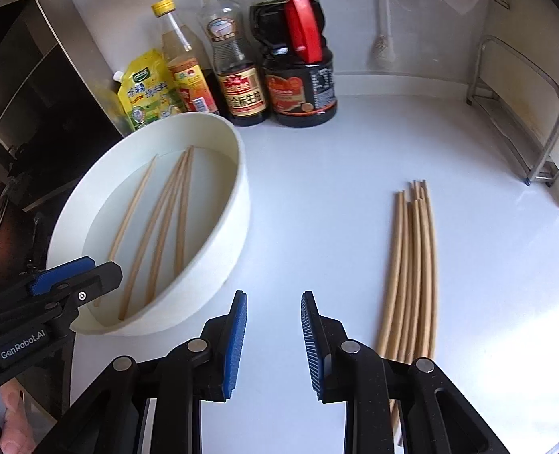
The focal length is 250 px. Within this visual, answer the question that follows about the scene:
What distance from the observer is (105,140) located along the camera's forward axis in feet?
1.211

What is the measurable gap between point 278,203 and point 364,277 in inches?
4.86

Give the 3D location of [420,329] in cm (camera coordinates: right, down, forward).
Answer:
(12.2, 8.6, 17.4)

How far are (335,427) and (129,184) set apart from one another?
1.305ft

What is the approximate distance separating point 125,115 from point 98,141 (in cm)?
7.4

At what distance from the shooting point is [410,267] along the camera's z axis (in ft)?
0.672

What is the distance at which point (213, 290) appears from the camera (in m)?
0.208

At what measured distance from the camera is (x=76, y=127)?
0.326m

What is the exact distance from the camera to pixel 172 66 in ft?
0.914

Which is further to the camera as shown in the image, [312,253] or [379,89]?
[379,89]

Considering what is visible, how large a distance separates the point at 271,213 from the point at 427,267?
17.2 cm

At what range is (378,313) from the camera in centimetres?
19.3

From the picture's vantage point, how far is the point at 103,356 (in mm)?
209

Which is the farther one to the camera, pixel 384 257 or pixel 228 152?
pixel 228 152

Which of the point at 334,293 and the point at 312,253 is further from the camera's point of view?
the point at 312,253

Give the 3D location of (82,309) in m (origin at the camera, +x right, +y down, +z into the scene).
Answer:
(-0.234, 0.093, 0.210)

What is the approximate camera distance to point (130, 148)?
1.019 ft
